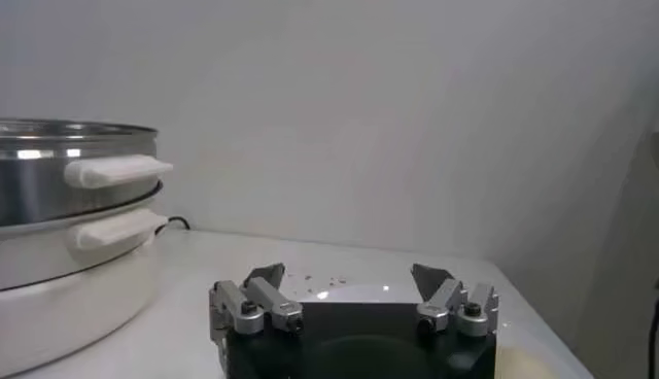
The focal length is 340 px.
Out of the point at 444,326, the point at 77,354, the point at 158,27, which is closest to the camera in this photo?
the point at 444,326

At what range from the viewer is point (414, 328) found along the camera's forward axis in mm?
151

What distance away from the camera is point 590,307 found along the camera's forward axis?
2.163ft

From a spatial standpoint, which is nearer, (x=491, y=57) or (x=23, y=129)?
(x=23, y=129)

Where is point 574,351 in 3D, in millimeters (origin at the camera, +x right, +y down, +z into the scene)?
(495, 330, 687)

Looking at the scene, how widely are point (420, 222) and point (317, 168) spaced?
22.7 centimetres

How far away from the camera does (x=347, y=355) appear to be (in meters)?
0.130

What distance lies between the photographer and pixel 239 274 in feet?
1.769

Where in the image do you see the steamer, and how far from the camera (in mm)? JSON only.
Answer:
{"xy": [61, 207], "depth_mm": 295}

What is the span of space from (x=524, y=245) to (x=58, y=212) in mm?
707

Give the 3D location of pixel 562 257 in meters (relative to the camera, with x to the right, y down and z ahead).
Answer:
(0.440, 0.128, 0.641)

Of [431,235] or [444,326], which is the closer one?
[444,326]

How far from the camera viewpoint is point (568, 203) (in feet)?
2.021

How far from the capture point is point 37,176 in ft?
0.912

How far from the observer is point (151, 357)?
34.9 cm

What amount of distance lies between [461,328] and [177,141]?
67.1 centimetres

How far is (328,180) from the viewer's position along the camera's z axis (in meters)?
0.661

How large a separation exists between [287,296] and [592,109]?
1.963 feet
